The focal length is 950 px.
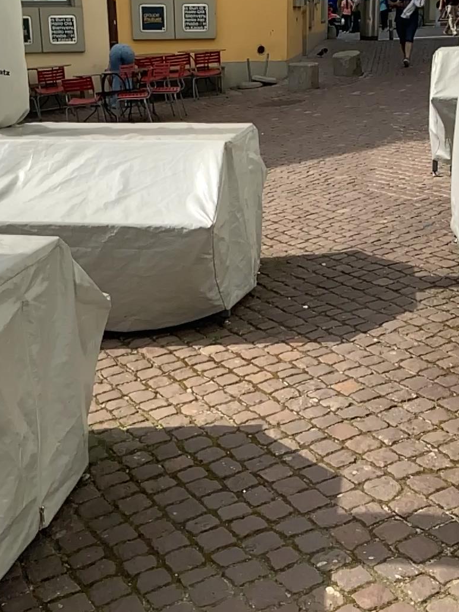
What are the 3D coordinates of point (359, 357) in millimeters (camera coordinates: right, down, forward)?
(541, 213, 3955)

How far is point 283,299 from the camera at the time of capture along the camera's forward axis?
474 cm

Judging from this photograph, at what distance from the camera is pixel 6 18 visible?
4562 mm

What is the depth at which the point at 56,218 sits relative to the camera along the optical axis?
4.34 meters

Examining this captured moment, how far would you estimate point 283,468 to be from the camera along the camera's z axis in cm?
311

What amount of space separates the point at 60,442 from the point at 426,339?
5.89ft

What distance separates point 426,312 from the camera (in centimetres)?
437

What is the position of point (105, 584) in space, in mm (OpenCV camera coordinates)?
(-330, 742, 2584)

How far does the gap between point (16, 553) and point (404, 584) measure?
3.41 ft

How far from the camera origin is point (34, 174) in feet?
14.6

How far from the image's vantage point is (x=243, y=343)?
169 inches

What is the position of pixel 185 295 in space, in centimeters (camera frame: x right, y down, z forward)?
(-20, -5, 432)

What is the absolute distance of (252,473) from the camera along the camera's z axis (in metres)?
3.11

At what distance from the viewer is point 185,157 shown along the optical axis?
4342 mm
